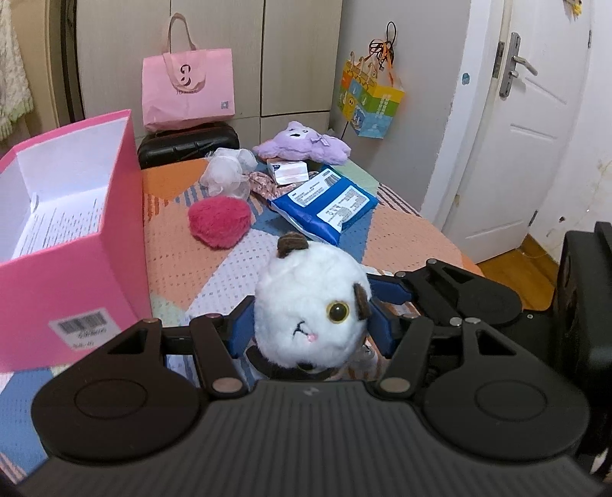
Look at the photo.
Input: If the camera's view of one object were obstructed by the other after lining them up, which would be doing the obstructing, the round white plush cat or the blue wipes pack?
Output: the round white plush cat
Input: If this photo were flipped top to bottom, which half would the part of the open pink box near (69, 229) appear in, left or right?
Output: left
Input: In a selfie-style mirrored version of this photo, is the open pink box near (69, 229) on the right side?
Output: yes
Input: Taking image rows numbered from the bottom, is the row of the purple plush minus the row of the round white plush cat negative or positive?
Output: positive
